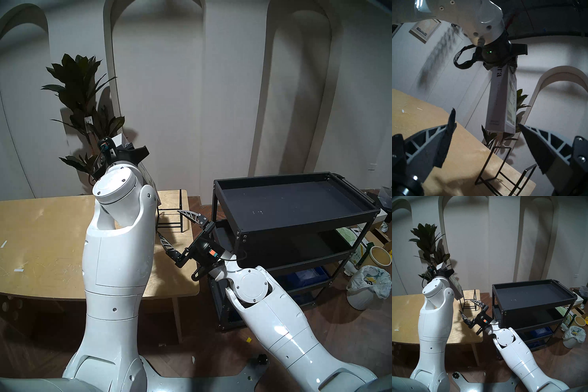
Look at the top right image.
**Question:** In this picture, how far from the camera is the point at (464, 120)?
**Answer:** approx. 8 feet

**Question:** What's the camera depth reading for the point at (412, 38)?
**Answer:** approx. 5 feet

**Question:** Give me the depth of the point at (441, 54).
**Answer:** approx. 7 feet

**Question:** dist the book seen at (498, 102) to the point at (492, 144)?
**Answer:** approx. 5 feet

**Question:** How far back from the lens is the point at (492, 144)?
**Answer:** approx. 5 feet

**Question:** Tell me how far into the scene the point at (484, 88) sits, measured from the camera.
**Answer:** approx. 8 feet

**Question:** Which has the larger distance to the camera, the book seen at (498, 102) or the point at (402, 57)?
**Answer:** the point at (402, 57)

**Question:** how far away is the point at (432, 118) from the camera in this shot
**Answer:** approx. 2 feet

